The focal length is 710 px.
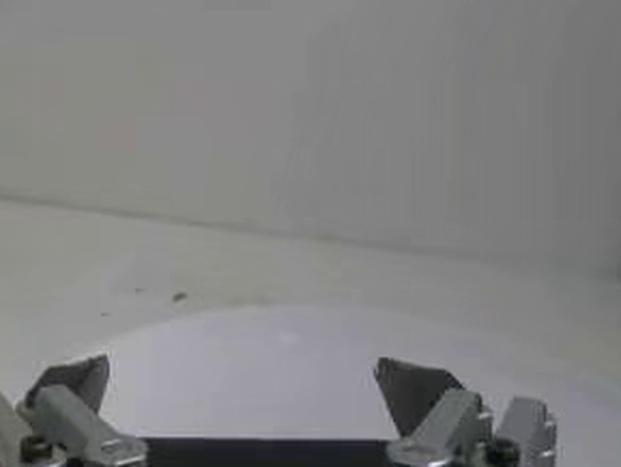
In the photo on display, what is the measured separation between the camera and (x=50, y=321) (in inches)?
16.46

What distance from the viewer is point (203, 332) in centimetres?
38.1

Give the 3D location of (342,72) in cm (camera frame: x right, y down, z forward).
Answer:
(2.4, -13.0, 57.8)

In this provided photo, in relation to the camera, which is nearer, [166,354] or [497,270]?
[166,354]

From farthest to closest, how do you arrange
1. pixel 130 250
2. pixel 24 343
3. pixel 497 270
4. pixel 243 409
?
pixel 497 270 → pixel 130 250 → pixel 24 343 → pixel 243 409

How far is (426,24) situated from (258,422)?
0.354m

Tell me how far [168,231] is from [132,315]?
0.167m

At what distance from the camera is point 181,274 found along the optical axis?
514 millimetres

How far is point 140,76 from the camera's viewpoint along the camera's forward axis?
59.3 cm

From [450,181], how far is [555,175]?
0.080 m

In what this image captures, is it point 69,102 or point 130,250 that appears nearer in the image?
point 130,250

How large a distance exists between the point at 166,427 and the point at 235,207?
32.7 cm

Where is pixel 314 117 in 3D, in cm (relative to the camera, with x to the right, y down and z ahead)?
(0.2, -9.6, 59.2)

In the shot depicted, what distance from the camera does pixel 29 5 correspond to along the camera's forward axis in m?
0.580

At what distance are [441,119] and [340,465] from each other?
0.456 meters

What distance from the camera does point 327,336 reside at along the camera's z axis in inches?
16.05

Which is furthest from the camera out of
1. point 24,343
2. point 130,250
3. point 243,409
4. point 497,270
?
point 497,270

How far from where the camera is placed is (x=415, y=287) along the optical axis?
1.789ft

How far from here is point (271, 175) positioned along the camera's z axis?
0.613 meters

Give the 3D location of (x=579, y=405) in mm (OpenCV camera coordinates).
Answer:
(132, 86, 380)

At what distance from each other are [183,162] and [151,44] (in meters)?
0.105

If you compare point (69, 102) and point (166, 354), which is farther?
point (69, 102)

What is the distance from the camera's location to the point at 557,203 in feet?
1.971
